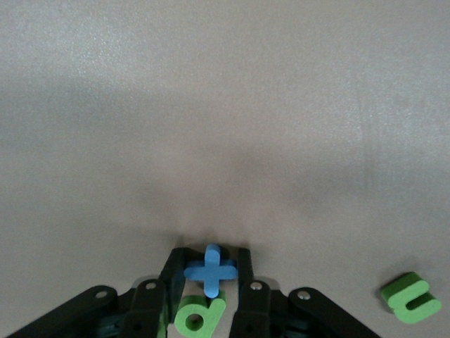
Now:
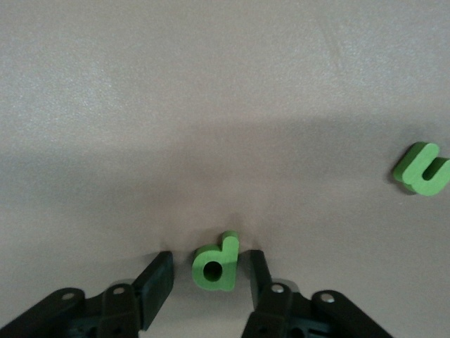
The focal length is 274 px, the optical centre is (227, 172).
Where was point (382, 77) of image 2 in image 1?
[402, 208]
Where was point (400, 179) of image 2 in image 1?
[385, 300]
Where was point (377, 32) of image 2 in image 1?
[412, 169]
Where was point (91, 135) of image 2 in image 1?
[127, 170]
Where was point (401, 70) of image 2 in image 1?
[421, 208]
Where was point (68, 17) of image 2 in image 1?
[143, 64]
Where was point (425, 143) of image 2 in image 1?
[418, 277]
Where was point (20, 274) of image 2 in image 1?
[20, 265]
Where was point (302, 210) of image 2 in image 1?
hidden
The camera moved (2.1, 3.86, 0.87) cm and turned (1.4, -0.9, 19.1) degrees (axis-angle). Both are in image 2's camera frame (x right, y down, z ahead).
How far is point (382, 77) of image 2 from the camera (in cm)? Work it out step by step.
Match in image 1: (402, 208)
Lens distortion: small
Corrected for the turn = (402, 208) rotated by (-1.4, 0.9, -19.1) degrees = (412, 154)
Disparity in y = 154 − 77 = 77 px
Pixels from centre = 154 − 172 = -18 px
Depth = (focal length × move down − pixels from centre × move ahead) / disparity = (274 × 3.86 − (-18) × 0.87) / 77 = (1057.64 − (-15.66)) / 77 = 1073.3 / 77 = 13.9 cm
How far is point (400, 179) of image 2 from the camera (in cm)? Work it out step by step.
Match in image 1: (385, 300)
Lens distortion: small
Corrected for the turn = (385, 300) rotated by (-1.4, 0.9, -19.1) degrees = (427, 249)
Disparity in y = 249 − 179 = 70 px
Pixels from centre = 249 − 172 = 77 px
Depth = (focal length × move down − pixels from centre × move ahead) / disparity = (274 × 3.86 − 77 × 0.87) / 70 = (1057.64 − 66.99) / 70 = 990.65 / 70 = 14.2 cm
